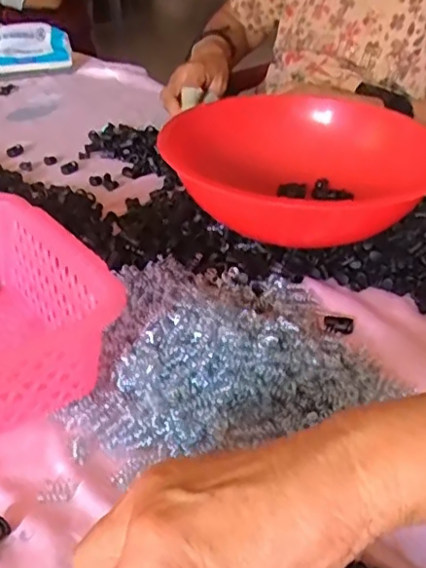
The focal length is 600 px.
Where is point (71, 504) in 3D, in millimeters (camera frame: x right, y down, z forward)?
(-79, 123, 327)

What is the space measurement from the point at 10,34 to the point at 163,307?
0.793 m

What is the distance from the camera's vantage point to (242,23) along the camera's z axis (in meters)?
1.042

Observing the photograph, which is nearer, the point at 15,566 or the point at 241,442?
the point at 15,566

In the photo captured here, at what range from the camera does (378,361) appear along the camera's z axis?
42.5 cm

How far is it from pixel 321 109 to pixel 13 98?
55.3cm

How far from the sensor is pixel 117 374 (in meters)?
0.394

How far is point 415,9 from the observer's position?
788mm

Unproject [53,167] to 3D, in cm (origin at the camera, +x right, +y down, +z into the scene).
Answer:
(-19.0, -13.8, 71.0)

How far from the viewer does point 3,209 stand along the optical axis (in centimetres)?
46.5

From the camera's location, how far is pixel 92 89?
0.993m

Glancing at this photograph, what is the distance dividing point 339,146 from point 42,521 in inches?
16.60

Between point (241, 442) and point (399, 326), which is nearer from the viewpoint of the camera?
point (241, 442)

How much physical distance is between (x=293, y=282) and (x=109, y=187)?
0.888 feet

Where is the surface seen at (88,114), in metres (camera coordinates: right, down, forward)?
(-0.181, -0.246, 0.875)

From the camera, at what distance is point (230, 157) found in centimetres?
61.0

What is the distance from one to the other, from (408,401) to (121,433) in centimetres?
19.0

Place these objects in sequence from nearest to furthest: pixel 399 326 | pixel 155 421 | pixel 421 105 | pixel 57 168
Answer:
pixel 155 421
pixel 399 326
pixel 57 168
pixel 421 105

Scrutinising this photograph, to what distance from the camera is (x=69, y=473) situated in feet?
1.126

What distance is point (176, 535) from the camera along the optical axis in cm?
21.6

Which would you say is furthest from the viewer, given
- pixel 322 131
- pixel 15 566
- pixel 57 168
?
pixel 57 168

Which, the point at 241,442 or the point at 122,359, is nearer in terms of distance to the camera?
the point at 241,442

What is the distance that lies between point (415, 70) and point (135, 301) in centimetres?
55.8
